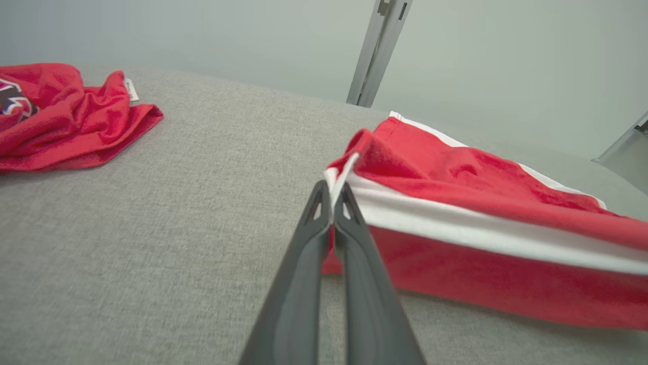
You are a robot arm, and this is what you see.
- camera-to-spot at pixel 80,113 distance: 19 cm.
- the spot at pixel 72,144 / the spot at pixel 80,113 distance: 3 cm.
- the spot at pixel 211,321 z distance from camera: 13 cm.
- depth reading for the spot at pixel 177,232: 16 cm.
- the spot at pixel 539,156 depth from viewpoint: 41 cm.
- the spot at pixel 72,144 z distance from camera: 17 cm.
